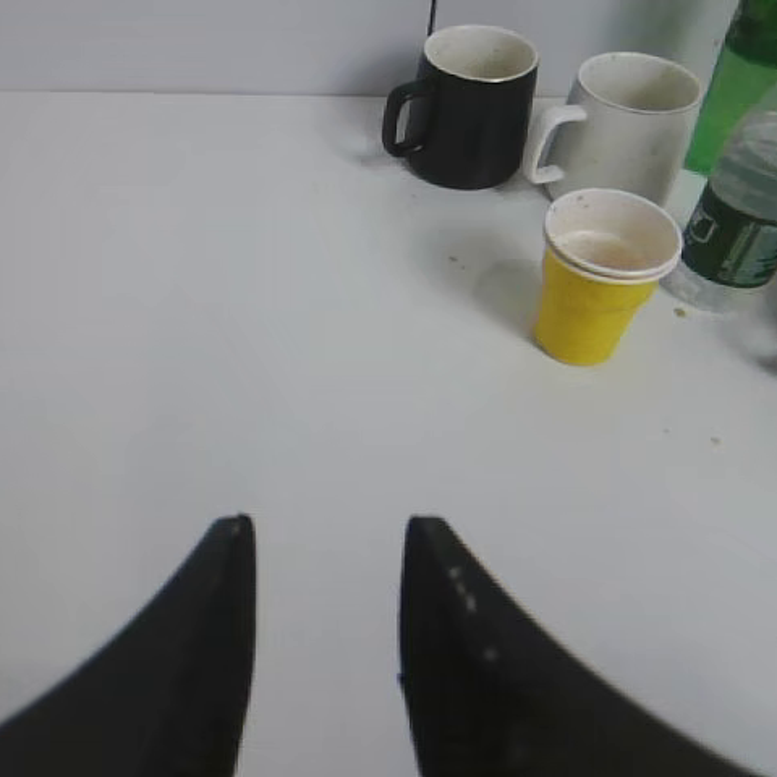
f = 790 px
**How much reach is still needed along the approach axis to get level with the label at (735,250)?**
approximately 0.367m

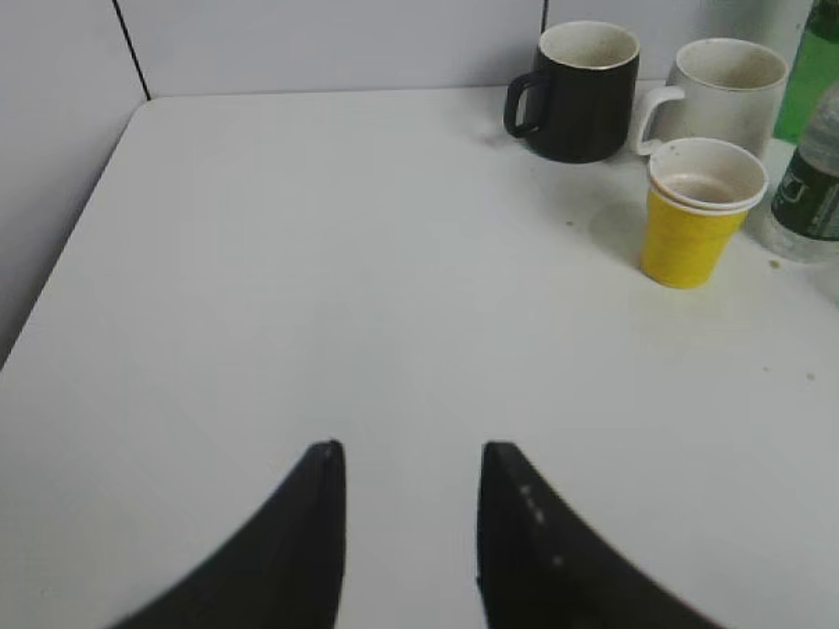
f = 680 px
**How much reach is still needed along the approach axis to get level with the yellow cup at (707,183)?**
approximately 0.365m

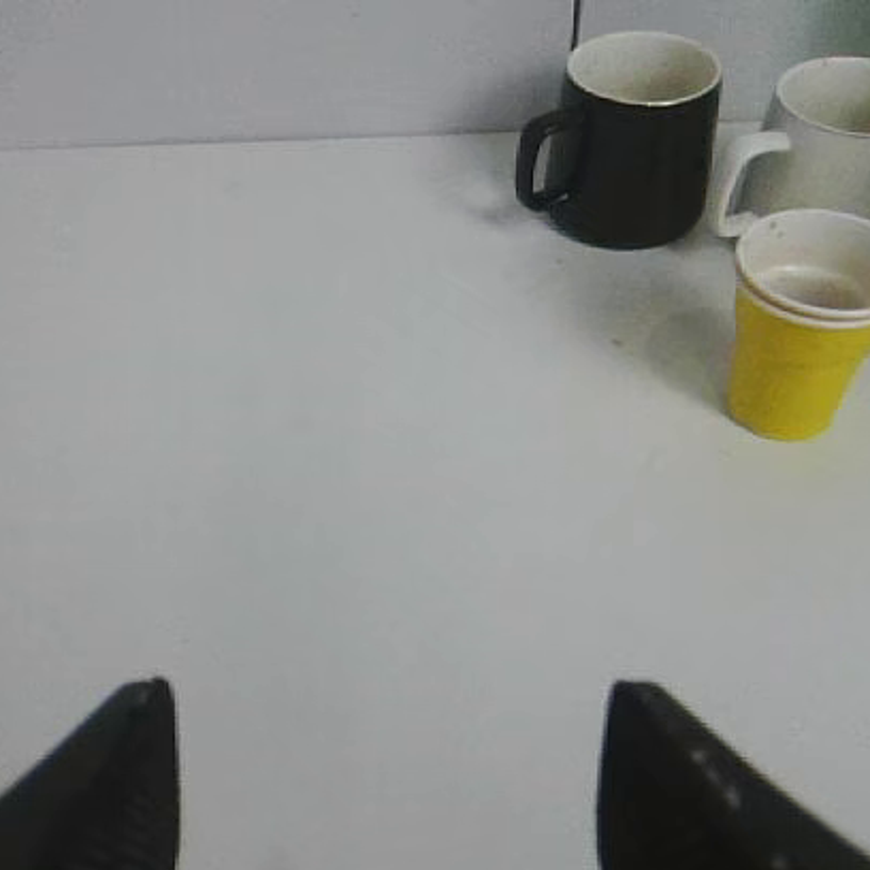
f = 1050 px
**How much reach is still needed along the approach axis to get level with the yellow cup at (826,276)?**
approximately 0.365m

